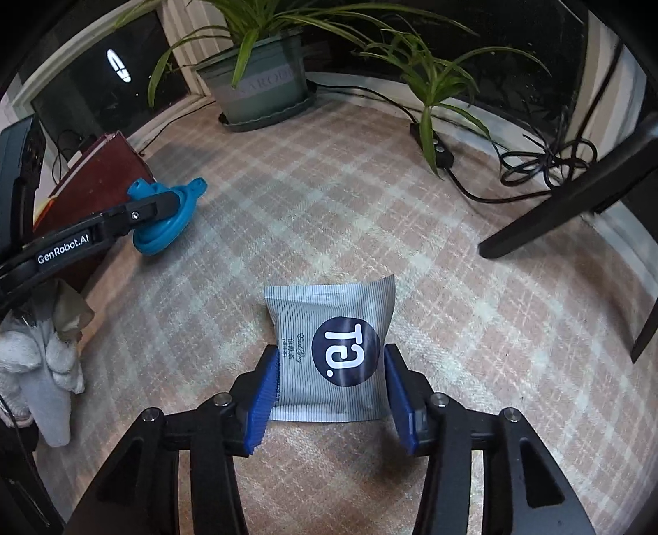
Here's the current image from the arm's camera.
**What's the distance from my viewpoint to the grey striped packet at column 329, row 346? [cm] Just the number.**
11.9

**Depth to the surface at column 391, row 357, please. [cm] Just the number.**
10.3

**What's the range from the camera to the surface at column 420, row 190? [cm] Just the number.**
17.6

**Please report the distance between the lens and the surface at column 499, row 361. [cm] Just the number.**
11.2

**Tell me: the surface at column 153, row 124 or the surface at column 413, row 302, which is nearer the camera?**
surface at column 413, row 302

